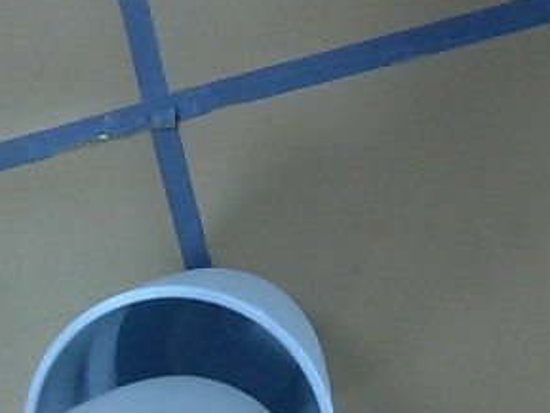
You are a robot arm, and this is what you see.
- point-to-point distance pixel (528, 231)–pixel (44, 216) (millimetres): 170
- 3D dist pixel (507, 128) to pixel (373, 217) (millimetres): 54
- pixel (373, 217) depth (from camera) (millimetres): 306
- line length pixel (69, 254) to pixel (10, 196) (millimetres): 29
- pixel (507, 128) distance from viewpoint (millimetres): 299
